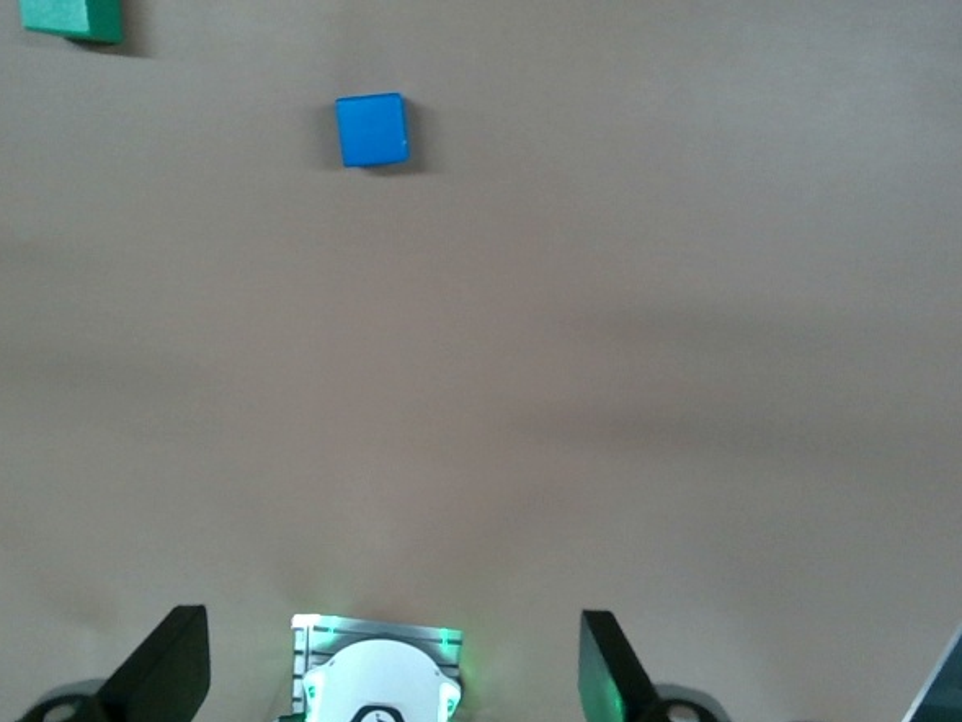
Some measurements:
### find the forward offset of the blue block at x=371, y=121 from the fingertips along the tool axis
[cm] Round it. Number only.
34

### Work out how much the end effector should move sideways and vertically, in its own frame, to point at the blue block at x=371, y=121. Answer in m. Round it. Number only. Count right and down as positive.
-0.04, -0.23

